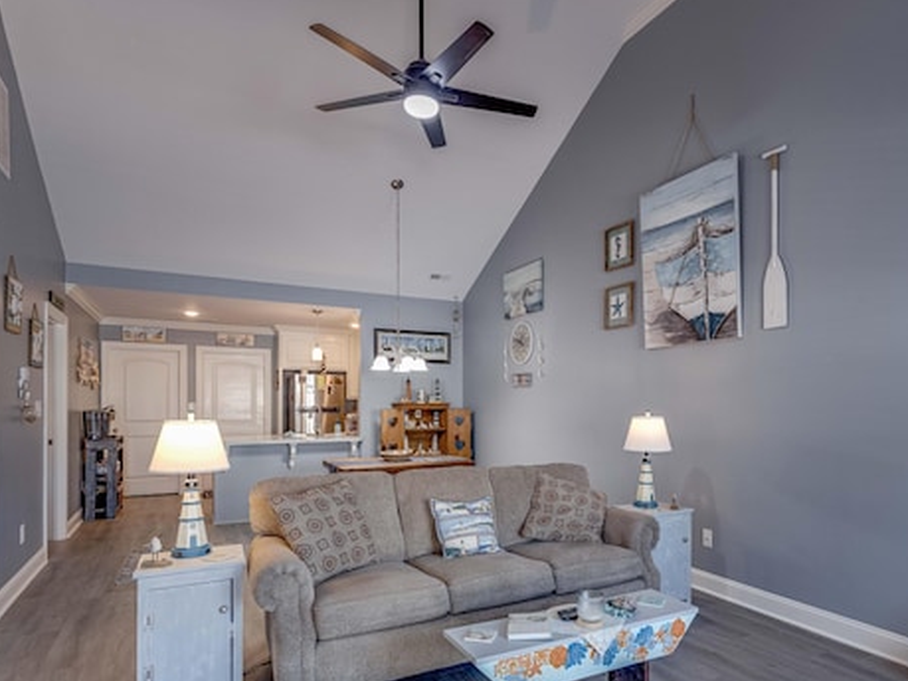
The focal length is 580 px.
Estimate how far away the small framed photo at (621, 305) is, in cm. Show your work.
Edges: (619, 283), (619, 328)
True size: about 37.7 cm
Apparent size = 328 - 283 = 45 px
Distance from the camera = focal length * true size / apparent size = 580 * 37.7 / 45 = 485.9 cm
